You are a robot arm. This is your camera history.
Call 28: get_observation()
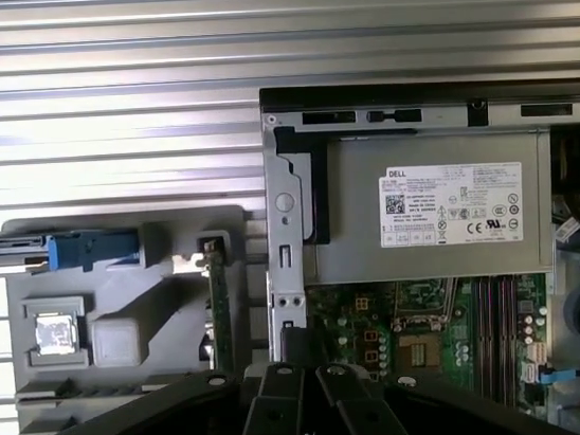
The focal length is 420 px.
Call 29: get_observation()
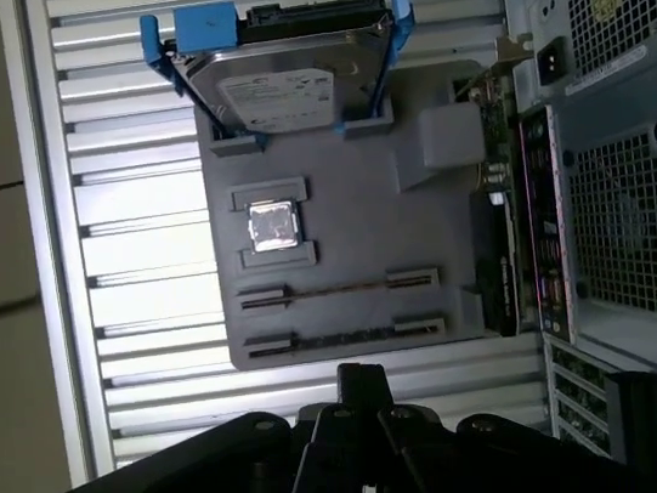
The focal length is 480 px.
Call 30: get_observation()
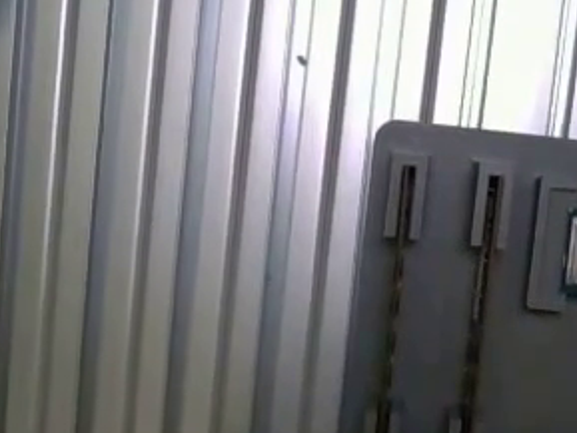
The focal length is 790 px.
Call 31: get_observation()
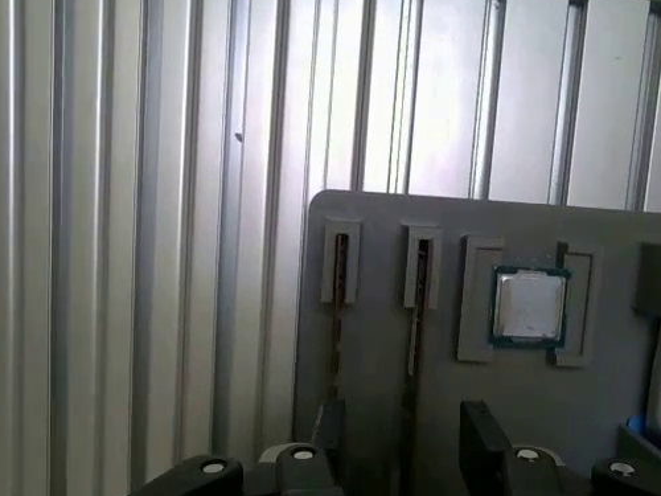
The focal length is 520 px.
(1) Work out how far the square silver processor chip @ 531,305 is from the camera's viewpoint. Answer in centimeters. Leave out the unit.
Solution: 23.3
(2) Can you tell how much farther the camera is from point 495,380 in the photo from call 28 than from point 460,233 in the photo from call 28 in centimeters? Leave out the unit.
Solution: 14.7
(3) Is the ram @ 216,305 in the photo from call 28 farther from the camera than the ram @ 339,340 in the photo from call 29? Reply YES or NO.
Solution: NO
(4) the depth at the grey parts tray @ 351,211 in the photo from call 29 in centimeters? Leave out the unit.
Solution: 35.7
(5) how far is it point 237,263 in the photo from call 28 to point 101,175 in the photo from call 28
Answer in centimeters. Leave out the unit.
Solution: 14.7
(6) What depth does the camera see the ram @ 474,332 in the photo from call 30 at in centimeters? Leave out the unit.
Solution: 33.9
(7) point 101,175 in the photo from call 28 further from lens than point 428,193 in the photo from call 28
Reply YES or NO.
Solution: YES
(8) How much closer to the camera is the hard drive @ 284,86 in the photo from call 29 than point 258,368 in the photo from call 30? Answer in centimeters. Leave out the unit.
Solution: 10.9
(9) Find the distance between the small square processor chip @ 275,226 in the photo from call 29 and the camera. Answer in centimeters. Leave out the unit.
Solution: 34.6
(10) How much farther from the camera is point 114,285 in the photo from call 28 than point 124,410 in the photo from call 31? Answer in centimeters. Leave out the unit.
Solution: 10.3
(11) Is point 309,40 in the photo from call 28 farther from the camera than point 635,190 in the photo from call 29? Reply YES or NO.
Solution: YES
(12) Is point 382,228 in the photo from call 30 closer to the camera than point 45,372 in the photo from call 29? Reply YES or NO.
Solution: YES
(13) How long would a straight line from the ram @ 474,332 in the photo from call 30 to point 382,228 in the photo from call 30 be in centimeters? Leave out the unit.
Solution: 6.1
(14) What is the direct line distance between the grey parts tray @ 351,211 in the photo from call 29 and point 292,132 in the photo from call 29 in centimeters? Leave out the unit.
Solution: 7.3
